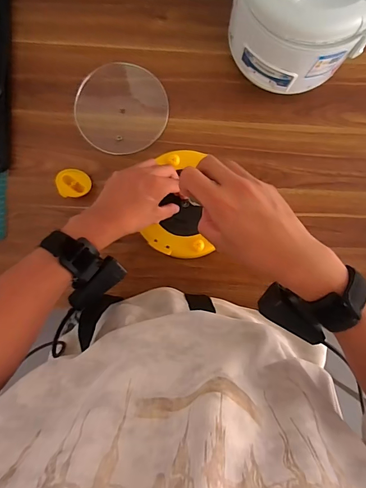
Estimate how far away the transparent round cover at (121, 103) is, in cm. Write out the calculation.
Opposite edges: (73, 108), (169, 108)
True size ≈ 16.6 cm
Apparent size = 169 − 73 = 96 px
Focal length ≈ 350 px
Depth = focal length × true size / apparent size = 350 × 16.6 / 96 = 60.5 cm
